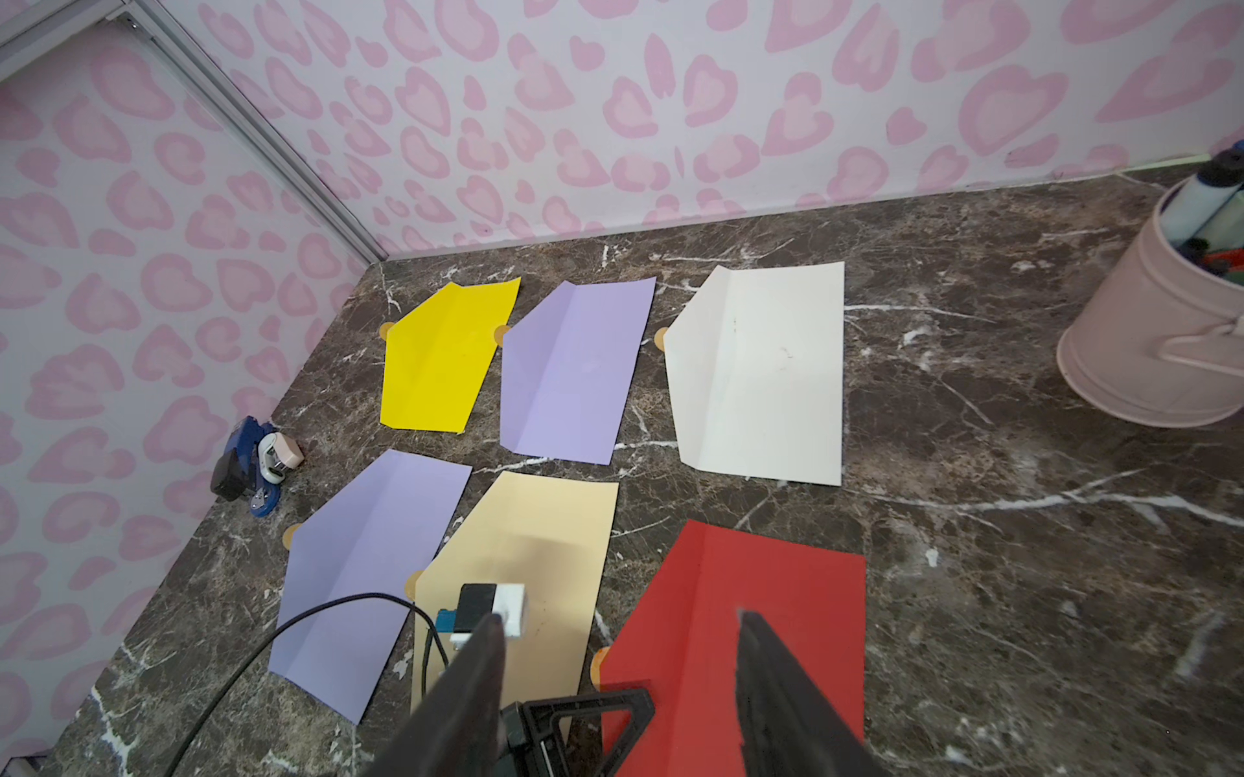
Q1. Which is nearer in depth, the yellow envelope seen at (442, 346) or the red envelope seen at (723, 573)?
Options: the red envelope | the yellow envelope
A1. the red envelope

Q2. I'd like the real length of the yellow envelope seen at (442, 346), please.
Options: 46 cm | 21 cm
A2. 21 cm

